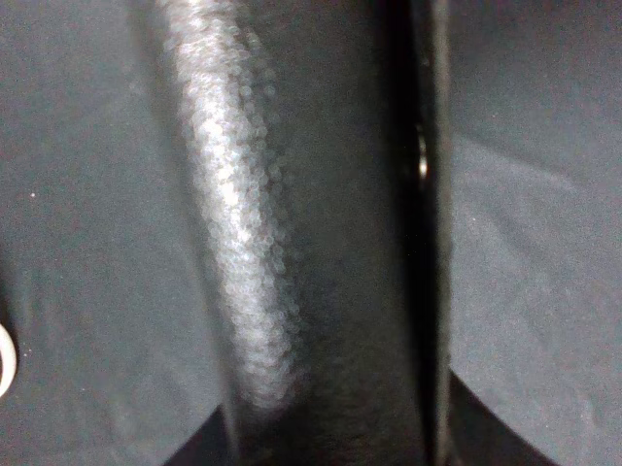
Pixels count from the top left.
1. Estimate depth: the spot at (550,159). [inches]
Approximately 10.9 in
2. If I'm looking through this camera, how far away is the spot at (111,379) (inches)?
Approximately 13.3 in
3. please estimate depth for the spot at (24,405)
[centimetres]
Approximately 35.1 cm
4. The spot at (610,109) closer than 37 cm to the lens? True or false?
True
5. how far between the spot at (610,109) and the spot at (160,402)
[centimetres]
Approximately 27.3 cm
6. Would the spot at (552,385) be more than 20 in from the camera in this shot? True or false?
False
